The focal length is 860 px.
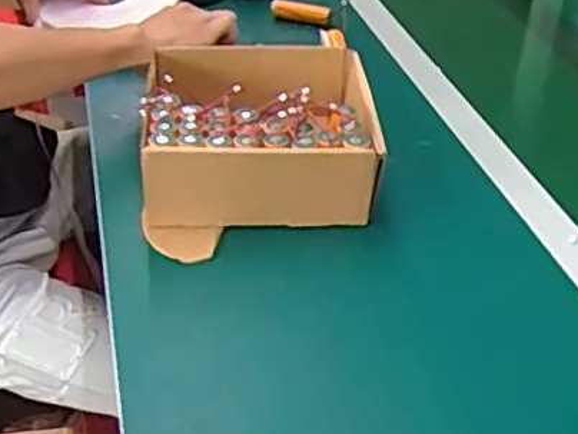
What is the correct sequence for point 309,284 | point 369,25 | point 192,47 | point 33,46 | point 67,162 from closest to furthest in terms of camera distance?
point 309,284
point 33,46
point 192,47
point 369,25
point 67,162

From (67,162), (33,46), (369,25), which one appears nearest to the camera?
(33,46)

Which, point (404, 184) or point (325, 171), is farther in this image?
point (404, 184)

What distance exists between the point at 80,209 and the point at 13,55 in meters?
0.460

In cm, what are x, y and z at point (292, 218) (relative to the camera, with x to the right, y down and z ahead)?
(0.3, 0.1, 70.4)

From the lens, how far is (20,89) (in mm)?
721

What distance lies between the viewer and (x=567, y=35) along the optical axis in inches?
62.69

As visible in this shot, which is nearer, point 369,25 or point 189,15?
point 189,15

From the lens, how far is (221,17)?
2.847 feet

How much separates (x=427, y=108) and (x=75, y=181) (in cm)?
48.2

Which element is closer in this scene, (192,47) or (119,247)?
(119,247)

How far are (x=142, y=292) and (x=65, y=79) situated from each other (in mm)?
224

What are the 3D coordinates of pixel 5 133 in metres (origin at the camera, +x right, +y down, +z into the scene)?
(-0.323, -0.094, 0.999)

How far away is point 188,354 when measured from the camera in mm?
617

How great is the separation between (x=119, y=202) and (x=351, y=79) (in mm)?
250

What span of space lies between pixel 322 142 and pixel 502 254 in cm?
16.9

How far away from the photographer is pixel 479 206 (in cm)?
73.7

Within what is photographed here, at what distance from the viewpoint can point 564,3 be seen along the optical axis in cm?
153.7

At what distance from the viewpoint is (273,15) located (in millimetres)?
1079

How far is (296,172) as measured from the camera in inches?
26.78

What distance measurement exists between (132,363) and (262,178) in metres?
0.173

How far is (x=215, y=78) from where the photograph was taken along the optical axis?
835 millimetres

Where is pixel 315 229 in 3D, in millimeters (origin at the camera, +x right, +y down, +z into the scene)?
(22, 11, 709)
